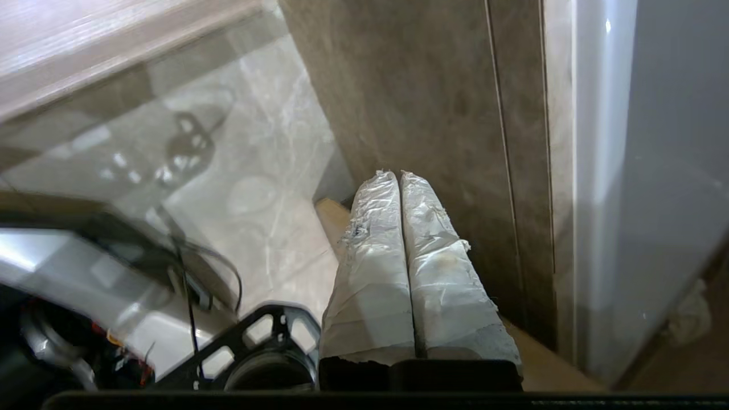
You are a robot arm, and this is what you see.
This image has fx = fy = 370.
The camera's distance to pixel (529, 224) comes out to 47.0 centimetres.
Of pixel (435, 127) and pixel (654, 281), the one sitting further away is pixel (654, 281).
The estimated depth of pixel (248, 179) from the camera is 78.7 centimetres.
The depth of pixel (240, 216) is 80.3 centimetres.
